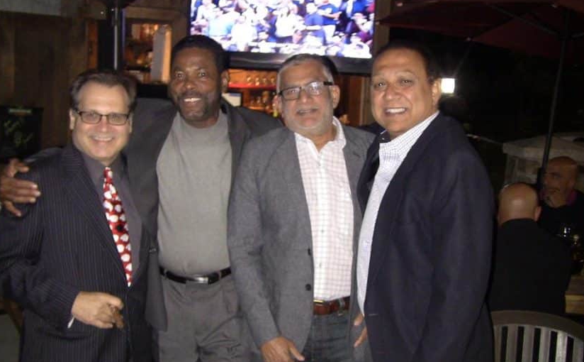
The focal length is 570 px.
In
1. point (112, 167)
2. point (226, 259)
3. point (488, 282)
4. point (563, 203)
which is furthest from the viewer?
point (563, 203)

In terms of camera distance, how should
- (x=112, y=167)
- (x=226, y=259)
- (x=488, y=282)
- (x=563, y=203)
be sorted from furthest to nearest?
(x=563, y=203)
(x=226, y=259)
(x=112, y=167)
(x=488, y=282)

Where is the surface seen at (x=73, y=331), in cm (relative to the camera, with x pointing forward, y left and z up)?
(196, 75, -51)

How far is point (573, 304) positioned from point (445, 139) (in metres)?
2.52

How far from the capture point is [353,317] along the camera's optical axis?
2335 mm

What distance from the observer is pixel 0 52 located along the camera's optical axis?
457cm

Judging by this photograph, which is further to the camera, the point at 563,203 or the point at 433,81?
the point at 563,203

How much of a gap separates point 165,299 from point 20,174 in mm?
965

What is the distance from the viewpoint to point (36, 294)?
1.91 m

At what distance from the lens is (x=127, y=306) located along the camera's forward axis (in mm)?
2101

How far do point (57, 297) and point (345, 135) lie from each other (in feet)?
4.37

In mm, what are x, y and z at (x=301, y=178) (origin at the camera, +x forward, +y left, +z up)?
(2356, -39, 10)

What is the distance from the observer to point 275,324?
2313mm

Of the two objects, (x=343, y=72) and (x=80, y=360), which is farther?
(x=343, y=72)

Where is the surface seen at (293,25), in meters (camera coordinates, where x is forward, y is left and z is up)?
(4.83, -0.01, 1.31)

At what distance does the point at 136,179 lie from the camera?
2.54 meters

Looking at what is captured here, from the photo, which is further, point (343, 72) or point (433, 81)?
point (343, 72)

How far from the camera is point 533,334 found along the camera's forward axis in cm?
233

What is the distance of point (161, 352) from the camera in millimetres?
2697

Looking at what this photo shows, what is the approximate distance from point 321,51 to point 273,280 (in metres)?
2.96

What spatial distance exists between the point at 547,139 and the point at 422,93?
360cm

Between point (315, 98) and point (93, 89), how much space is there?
2.92 ft

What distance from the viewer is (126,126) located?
217 cm
